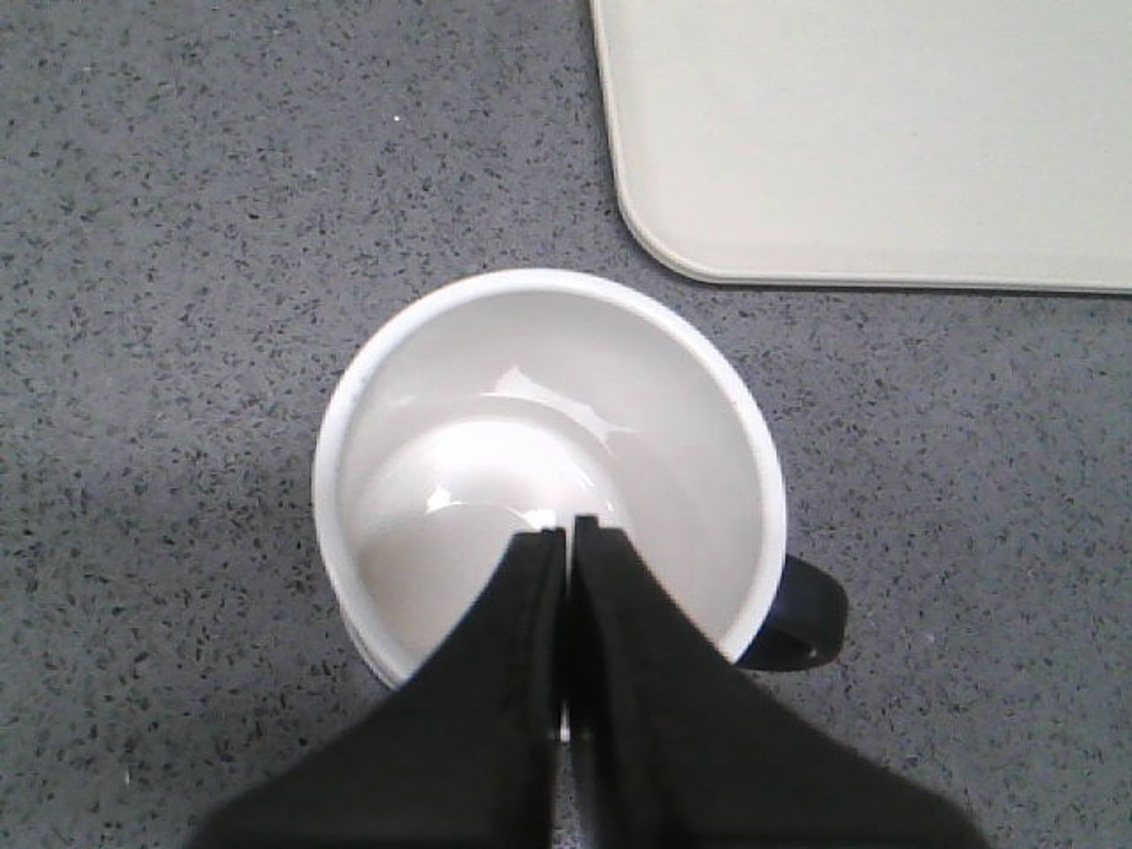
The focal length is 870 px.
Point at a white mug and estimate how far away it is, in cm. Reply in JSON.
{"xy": [512, 397], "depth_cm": 22.3}
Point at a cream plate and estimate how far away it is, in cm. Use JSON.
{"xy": [887, 142], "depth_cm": 34.2}
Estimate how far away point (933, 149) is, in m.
0.346
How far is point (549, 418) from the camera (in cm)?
23.1
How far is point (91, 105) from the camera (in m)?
0.268
